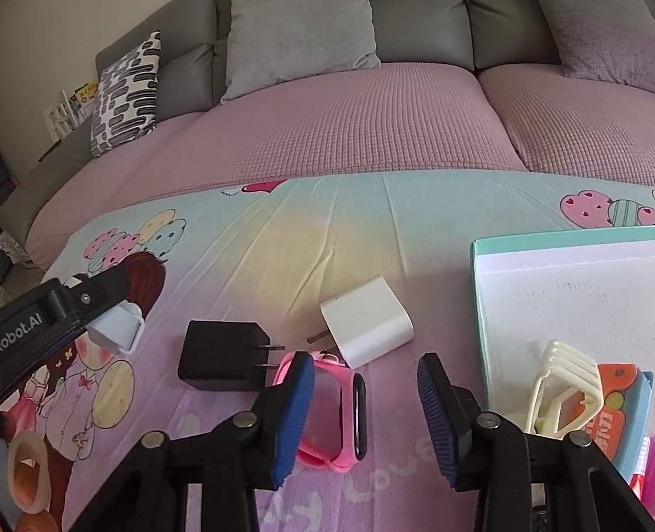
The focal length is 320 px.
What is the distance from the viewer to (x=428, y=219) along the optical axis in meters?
0.238

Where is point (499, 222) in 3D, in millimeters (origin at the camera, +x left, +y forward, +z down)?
(-131, 217, -35)

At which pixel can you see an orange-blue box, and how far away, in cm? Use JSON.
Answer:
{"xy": [620, 413], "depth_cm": 8.3}

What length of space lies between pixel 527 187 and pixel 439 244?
0.112 meters

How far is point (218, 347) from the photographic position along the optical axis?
0.595ft

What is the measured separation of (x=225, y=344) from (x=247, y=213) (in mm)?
162

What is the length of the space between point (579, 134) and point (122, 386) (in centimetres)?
57.3

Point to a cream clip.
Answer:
[563, 387]

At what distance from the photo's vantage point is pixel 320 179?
1.072ft

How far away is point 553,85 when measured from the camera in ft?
1.317

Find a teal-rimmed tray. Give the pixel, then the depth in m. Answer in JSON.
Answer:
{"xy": [478, 304], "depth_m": 0.147}

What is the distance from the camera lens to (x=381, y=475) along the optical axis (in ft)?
0.434

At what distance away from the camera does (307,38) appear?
23.23 inches

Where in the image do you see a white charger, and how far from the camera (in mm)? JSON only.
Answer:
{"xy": [368, 328], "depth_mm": 166}

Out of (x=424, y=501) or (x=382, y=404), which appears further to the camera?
(x=382, y=404)

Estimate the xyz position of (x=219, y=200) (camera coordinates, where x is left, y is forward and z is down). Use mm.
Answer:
(125, 347, -75)

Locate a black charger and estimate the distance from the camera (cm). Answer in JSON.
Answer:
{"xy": [220, 356], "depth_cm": 17.7}

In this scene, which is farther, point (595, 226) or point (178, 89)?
point (178, 89)

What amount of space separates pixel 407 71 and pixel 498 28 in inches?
12.25

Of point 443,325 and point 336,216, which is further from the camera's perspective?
point 336,216

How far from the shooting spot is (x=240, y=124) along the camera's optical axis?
0.533 meters

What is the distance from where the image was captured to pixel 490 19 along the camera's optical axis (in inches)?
21.37

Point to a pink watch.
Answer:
[344, 416]
